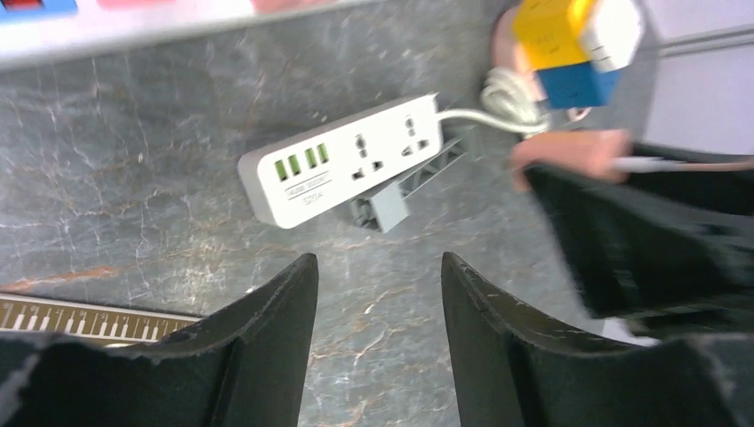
To head to the socket strip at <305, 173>, should the yellow cube at <550, 20> move down or up in the image?
Answer:
Down.
To bring the yellow cube at <550, 20> to the socket strip, should the robot move it toward the left or the right side of the image?
Answer:
Left.
Can you tell me whether moving the gripper 100 mm forward would leave its fingertips short of the yellow cube at <550, 20>?
Answer:
Yep.
